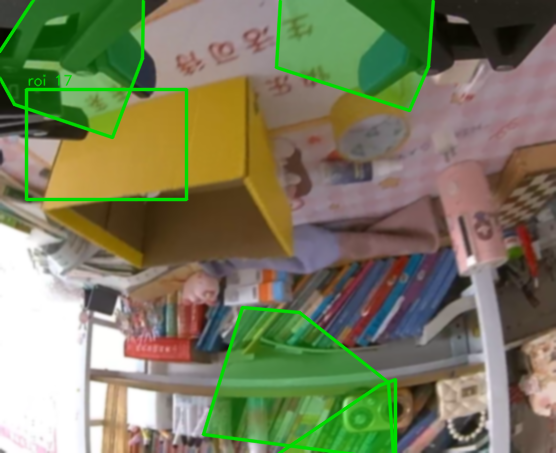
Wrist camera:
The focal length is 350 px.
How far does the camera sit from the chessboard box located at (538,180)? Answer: The chessboard box located at (538,180) sits about 46.3 centimetres away.
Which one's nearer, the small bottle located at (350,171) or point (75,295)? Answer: It looks like the small bottle located at (350,171) is nearer.
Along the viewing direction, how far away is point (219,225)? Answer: Close to 50.2 centimetres.
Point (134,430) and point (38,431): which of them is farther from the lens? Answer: My answer is point (38,431).
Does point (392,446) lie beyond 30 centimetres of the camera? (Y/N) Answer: Y.
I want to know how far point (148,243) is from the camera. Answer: The camera is 51.4 centimetres from point (148,243).
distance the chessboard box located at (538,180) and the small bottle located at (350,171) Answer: Looks like 34.6 centimetres.
